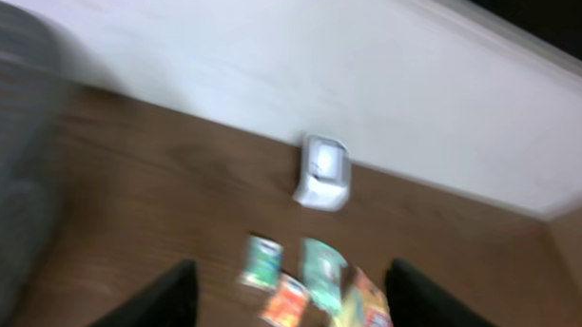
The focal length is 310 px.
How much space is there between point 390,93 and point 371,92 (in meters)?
0.036

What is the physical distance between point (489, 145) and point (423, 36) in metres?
0.353

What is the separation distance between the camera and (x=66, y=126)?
513 mm

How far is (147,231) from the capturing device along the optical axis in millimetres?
475

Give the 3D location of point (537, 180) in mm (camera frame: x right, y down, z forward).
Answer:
(645, 44, 800)

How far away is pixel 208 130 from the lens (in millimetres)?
627

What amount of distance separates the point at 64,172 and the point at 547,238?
1.224m

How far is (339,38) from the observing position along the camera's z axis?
0.488 meters

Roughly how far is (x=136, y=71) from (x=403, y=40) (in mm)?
458

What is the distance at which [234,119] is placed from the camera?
639 millimetres

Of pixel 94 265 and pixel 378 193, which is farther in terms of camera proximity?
pixel 378 193

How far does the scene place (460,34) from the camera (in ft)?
1.569

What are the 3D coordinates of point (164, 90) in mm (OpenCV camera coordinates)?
(-240, -137, 582)

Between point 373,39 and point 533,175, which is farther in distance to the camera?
point 533,175

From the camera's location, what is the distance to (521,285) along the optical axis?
2.479ft

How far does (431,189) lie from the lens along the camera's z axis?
820mm

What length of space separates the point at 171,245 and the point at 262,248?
14.2 cm

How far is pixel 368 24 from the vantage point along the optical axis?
18.46 inches

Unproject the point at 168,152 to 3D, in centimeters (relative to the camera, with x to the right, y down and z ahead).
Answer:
(-22.4, -2.0, 56.5)

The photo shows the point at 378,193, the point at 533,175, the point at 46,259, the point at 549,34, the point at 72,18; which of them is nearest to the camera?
the point at 46,259

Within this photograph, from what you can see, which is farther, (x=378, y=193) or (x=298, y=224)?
(x=378, y=193)

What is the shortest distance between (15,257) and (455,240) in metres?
0.819

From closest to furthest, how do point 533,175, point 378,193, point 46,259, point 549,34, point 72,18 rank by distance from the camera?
1. point 46,259
2. point 72,18
3. point 549,34
4. point 378,193
5. point 533,175
